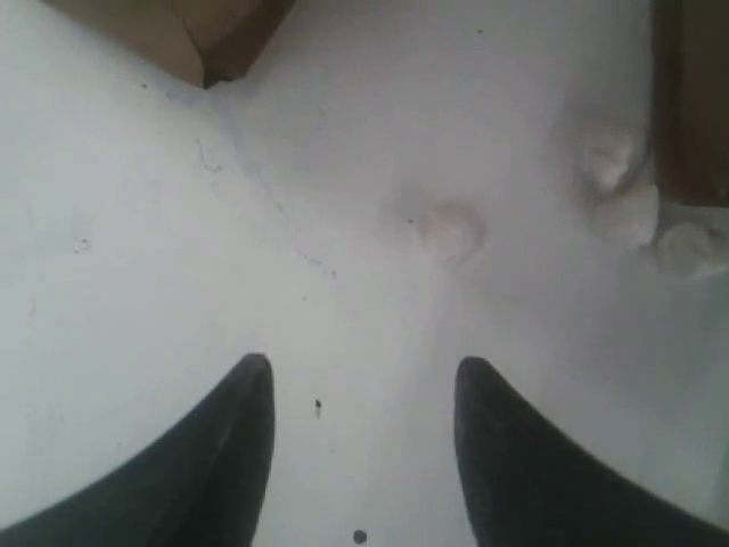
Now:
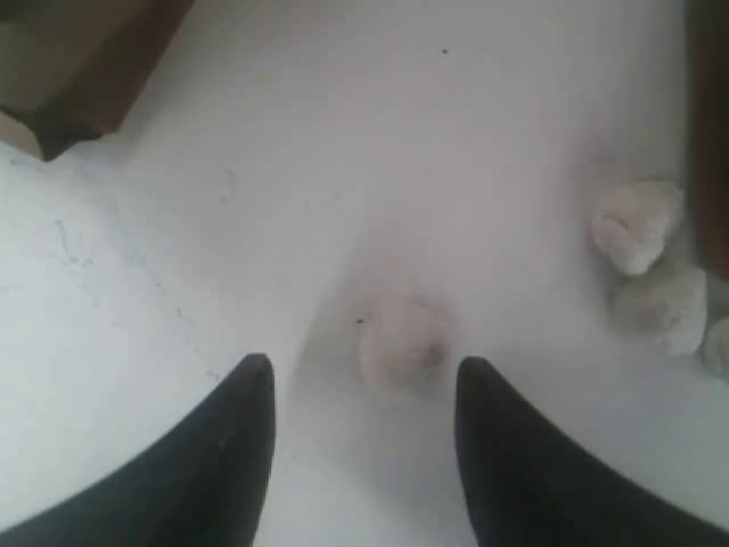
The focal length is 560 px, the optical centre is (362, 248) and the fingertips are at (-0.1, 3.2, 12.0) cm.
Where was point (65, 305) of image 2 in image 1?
[200, 200]
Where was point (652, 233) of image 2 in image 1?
[620, 158]
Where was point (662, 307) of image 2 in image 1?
[626, 214]
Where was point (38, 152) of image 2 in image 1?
[200, 82]
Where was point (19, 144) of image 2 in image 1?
[187, 76]
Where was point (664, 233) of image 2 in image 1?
[627, 156]
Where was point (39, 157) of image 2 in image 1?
[199, 86]
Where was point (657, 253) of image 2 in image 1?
[623, 171]
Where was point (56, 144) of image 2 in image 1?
[209, 79]
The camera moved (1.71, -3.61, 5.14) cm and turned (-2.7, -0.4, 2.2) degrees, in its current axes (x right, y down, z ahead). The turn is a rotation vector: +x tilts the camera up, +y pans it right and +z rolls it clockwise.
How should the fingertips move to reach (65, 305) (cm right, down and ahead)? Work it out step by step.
Match in image 1: (200, 200)
Lens distortion: small
Corrected for the turn = (200, 200) rotated by (2.7, 0.4, -2.2) degrees = (201, 180)
Shift in x = 201 - 65 = 136 px
Pixels from centre = 201 - 362 = -161 px
Depth = (focal length × move right - pixels from centre × move ahead) / shift = (560 × 1.71 - (-161) × 5.14) / 136 = (957.6 - (-827.54)) / 136 = 1785.14 / 136 = 13.1 cm
Right of the camera = (x - centre x) × depth / focal length = (65 - 362) × 13.1 / 560 = -6.9 cm
Down from the camera = (y - centre y) × depth / focal length = (305 - 248) × 13.1 / 560 = 1.3 cm
Offset = (right, down, depth) - fingertips = (-6.9, 1.3, 13.1) - (-0.1, 3.2, 12.0) = (-6.8, -1.9, 1.1) cm
Between the fingers? no
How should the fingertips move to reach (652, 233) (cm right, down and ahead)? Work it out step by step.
Match in image 1: (620, 158)
Lens distortion: small
Corrected for the turn = (620, 158) rotated by (2.7, 0.4, -2.2) degrees = (623, 120)
Shift in y = 120 - 233 = -113 px
Pixels from centre = 120 - 248 = -128 px
Depth = (focal length × move down - pixels from centre × move ahead) / shift = (560 × (-3.61) - (-128) × 5.14) / (-113) = (-2021.6 - (-657.92)) / (-113) = -1363.68 / (-113) = 12.1 cm
Right of the camera = (x - centre x) × depth / focal length = (652 - 362) × 12.1 / 560 = 6.3 cm
Down from the camera = (y - centre y) × depth / focal length = (233 - 248) × 12.1 / 560 = -0.3 cm
Offset = (right, down, depth) - fingertips = (6.3, -0.3, 12.1) - (-0.1, 3.2, 12.0) = (6.4, -3.5, 0.1) cm
Between the fingers? no
